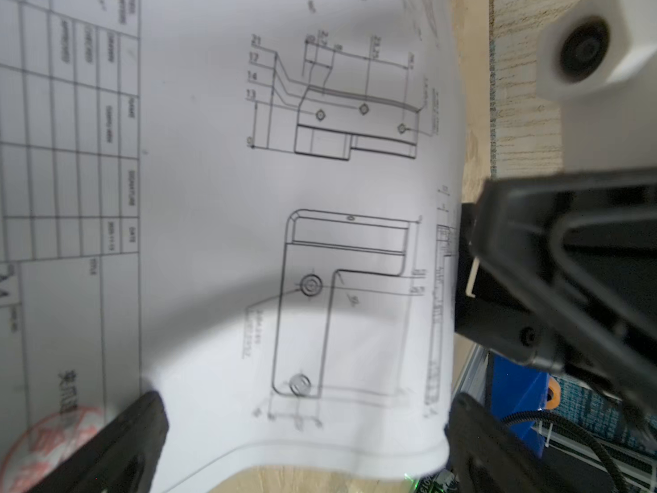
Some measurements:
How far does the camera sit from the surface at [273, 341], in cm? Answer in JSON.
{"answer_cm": 11.6}
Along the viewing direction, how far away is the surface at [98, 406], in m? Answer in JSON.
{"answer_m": 0.083}
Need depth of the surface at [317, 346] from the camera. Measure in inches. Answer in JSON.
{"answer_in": 4.9}
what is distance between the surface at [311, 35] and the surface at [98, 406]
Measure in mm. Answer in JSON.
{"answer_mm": 129}
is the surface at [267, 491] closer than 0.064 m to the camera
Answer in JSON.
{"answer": false}
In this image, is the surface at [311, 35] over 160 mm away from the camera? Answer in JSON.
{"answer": false}
